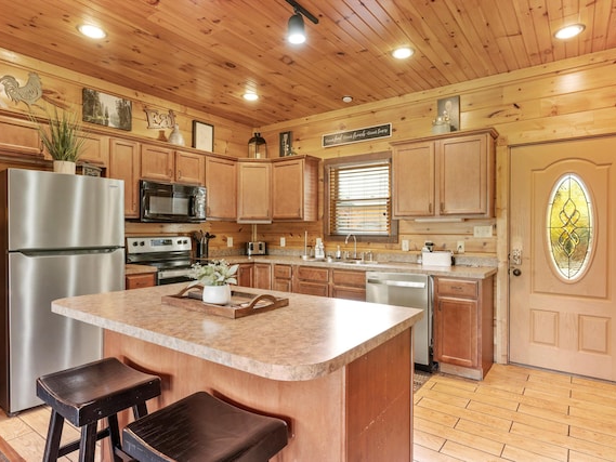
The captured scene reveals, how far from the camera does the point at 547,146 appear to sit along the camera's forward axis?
3.31 metres

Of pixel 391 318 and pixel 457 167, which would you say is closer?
pixel 391 318

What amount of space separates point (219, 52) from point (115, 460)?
2.92 metres

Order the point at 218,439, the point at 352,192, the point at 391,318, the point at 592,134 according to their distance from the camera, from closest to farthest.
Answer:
the point at 218,439
the point at 391,318
the point at 592,134
the point at 352,192

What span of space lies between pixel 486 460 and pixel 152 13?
3.49m

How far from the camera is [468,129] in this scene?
12.1 ft

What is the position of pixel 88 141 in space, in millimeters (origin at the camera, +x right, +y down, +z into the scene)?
(-1952, -798, 3394)

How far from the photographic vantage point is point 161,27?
9.17ft

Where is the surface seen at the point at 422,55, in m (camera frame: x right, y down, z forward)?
(0.98, -1.49, 3.17)

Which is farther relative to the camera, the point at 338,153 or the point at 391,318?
the point at 338,153

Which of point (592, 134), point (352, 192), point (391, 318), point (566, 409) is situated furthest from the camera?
point (352, 192)

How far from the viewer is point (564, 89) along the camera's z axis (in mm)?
3226

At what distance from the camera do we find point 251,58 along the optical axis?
329cm

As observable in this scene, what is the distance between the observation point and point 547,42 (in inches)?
115

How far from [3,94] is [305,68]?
8.10 feet

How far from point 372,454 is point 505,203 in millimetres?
2883

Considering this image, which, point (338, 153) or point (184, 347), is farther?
point (338, 153)

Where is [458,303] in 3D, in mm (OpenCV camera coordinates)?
(1293, 623, 3195)

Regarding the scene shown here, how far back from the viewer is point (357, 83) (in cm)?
380

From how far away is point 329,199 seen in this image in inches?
186

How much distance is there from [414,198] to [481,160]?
0.70 meters

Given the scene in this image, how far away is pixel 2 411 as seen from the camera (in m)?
2.66

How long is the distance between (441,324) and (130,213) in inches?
122
